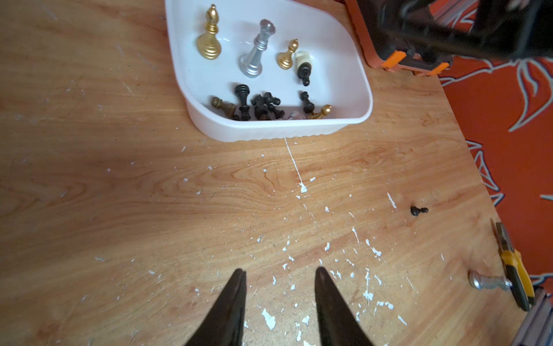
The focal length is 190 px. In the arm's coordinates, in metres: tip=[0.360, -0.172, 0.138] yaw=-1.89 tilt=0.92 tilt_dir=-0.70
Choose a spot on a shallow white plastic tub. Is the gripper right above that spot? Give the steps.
Shallow white plastic tub: pixel (338, 87)
Where the gripper would land: (229, 260)
Gap right in the image ~ 0.148 m
Gap up in the image ~ 0.235 m
Image right, in the arm's axes = (cos(yaw), sin(yaw)) = (cos(-1.89), sin(-1.89)) = (-0.314, -0.949)
Image up, in the arm's axes = (-sin(yaw), cos(yaw)) = (0.949, -0.314)
Move = gap right * image right + gap up * image up = 0.148 * (-0.314, -0.949) + 0.235 * (0.949, -0.314) = (0.177, -0.214) m
Target = tip + move = (0.360, -0.172) + (0.177, -0.214) = (0.537, -0.386) m
Distance to move = sqrt(0.177**2 + (-0.214)**2) = 0.278 m
Lined up (within 0.02 m)? 0.278 >= 0.02, so no
